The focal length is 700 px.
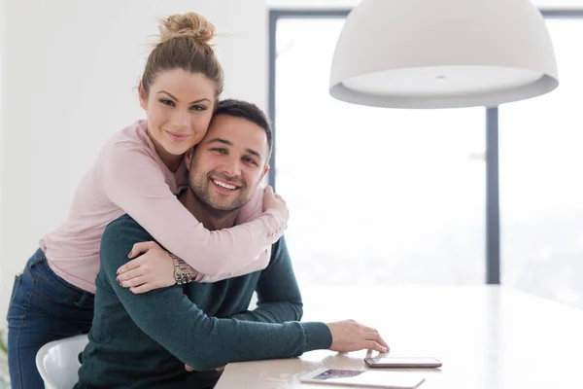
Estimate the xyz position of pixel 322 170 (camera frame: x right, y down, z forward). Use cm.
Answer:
(21, -16, 477)

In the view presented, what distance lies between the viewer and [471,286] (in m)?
3.17

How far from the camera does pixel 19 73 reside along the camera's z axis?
4.35m

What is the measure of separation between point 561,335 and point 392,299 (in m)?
0.90

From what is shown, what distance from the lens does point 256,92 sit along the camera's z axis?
174 inches

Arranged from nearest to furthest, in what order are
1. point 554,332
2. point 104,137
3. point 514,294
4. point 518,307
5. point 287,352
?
1. point 287,352
2. point 554,332
3. point 518,307
4. point 514,294
5. point 104,137

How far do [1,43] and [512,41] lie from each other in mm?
3624

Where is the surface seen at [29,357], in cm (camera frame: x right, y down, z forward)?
(-76, 47, 202)

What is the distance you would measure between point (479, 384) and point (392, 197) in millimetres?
3561

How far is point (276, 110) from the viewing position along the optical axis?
189 inches

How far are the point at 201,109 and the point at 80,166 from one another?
109 inches

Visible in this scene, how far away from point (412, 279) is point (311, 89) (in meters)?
1.50

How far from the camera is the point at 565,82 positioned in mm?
4840

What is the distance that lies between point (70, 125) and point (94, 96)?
236mm

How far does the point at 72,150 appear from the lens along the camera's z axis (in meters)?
4.34

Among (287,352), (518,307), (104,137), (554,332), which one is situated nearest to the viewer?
(287,352)

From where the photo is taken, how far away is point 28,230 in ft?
14.1

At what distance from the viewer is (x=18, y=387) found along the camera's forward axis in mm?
2004

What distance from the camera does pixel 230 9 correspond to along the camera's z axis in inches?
174

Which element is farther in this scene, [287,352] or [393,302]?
[393,302]

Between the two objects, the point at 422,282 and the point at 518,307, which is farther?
the point at 422,282

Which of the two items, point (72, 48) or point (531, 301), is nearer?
point (531, 301)

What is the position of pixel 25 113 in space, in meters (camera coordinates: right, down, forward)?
(-1.66, -0.51, 4.34)
